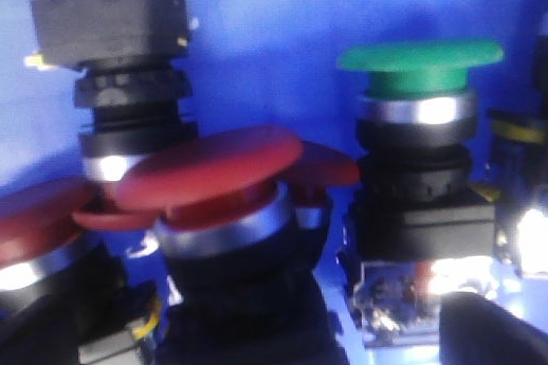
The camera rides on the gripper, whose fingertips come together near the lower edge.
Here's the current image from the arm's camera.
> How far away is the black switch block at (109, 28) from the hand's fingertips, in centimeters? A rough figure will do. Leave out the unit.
8
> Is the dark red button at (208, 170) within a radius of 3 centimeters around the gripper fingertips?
no
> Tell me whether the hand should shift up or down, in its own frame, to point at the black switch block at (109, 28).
up
